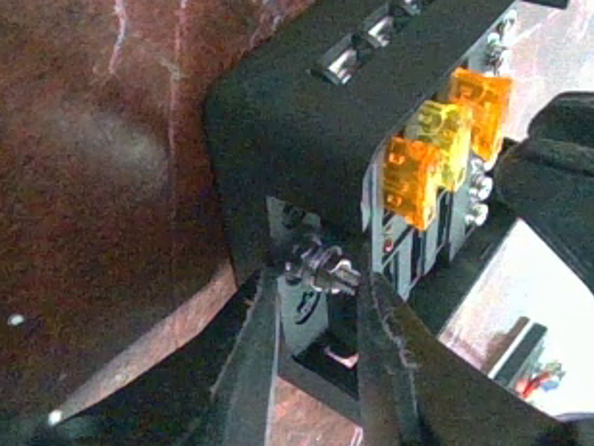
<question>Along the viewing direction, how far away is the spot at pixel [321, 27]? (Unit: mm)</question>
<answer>133</answer>
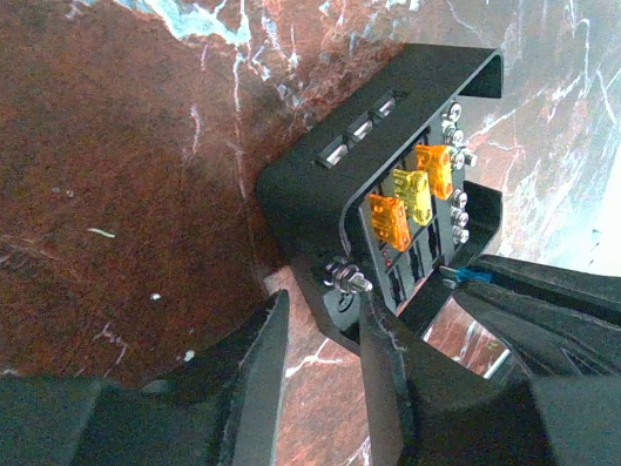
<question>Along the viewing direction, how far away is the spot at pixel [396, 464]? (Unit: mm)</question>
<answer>72</answer>
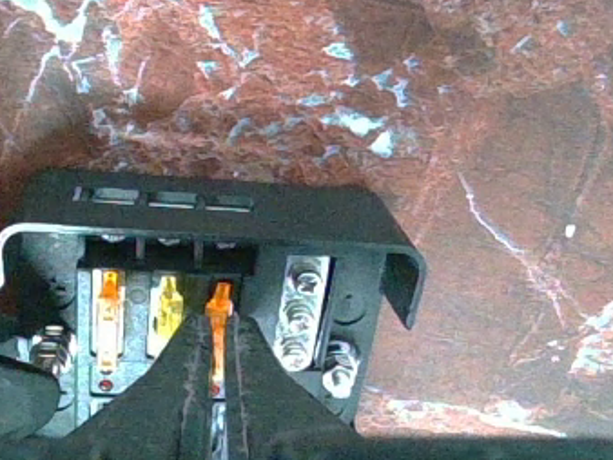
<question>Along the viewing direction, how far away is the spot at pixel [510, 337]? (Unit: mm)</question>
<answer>202</answer>
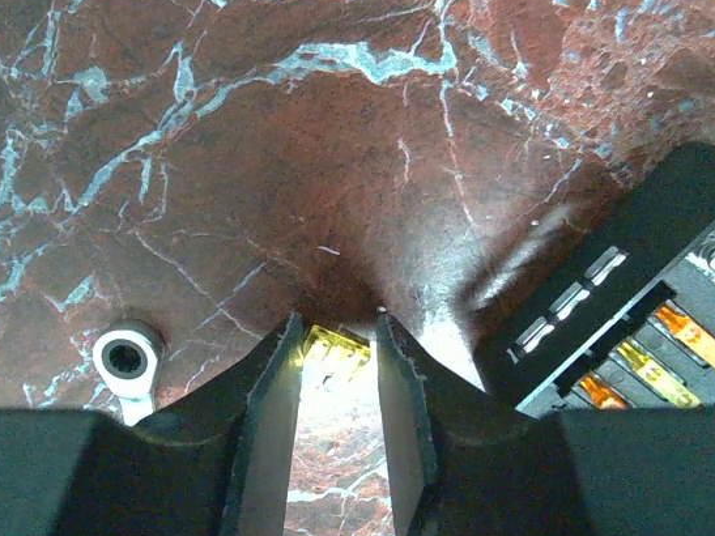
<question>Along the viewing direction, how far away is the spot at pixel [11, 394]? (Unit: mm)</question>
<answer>157</answer>
